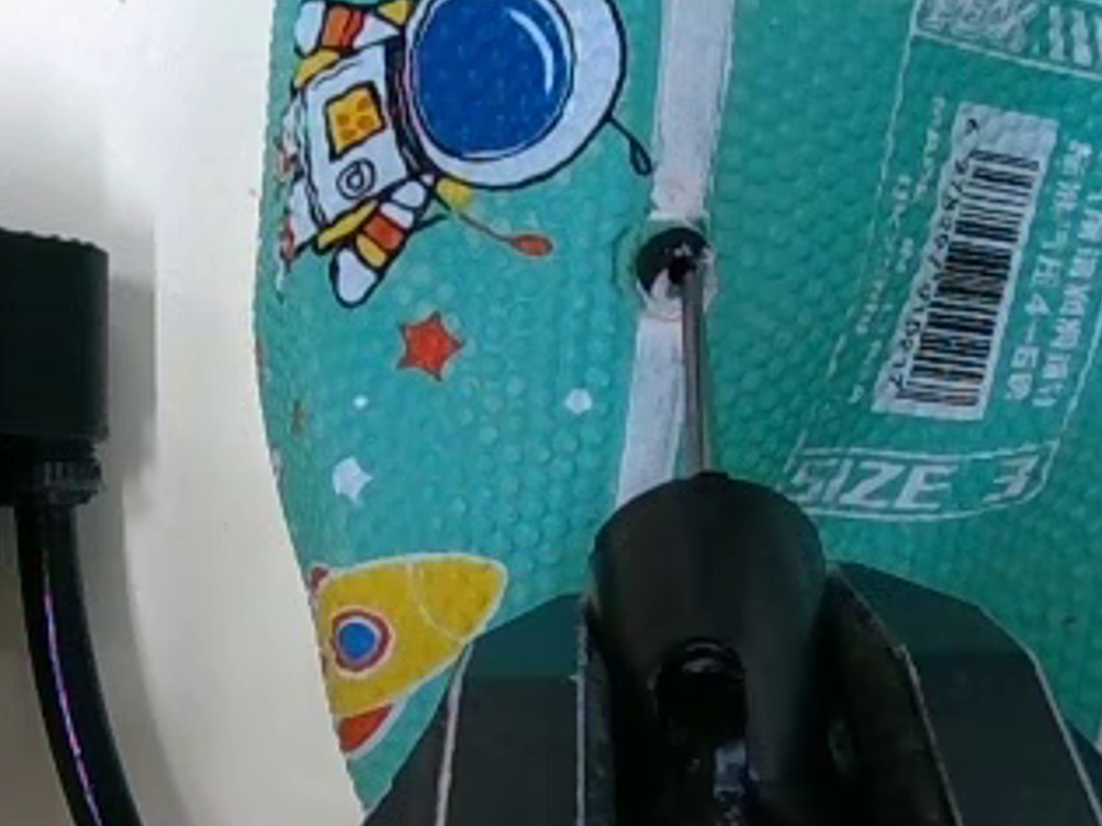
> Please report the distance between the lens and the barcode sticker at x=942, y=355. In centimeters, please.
~12.5 cm
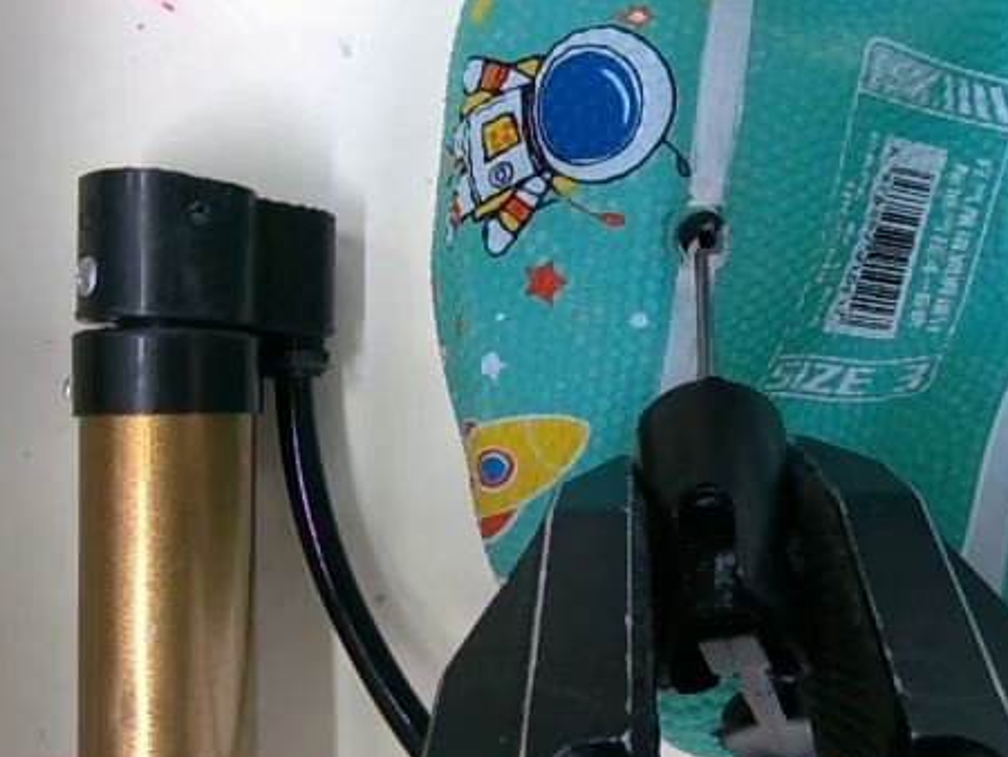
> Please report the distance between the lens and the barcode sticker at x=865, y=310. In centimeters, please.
~12.5 cm
